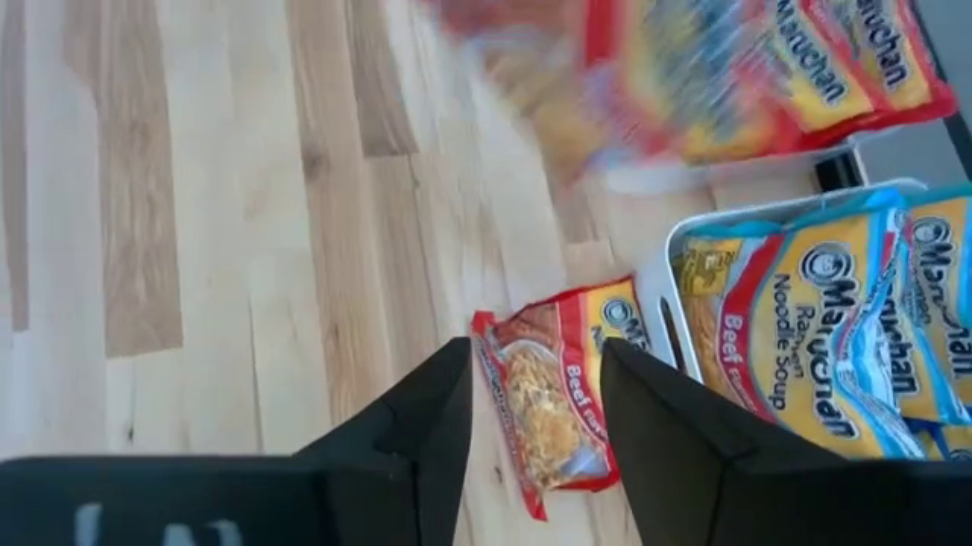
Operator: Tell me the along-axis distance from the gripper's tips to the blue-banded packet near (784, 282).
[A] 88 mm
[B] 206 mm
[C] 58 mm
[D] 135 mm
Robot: D
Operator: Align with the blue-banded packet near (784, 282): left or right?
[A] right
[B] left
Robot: A
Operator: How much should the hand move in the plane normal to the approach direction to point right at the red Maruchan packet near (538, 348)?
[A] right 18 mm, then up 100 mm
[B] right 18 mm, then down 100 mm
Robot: B
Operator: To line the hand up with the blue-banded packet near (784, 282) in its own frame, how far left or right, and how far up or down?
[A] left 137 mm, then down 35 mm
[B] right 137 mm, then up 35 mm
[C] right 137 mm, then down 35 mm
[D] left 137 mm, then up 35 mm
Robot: C
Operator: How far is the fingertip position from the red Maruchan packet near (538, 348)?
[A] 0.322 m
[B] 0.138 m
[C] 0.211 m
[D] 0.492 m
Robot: C
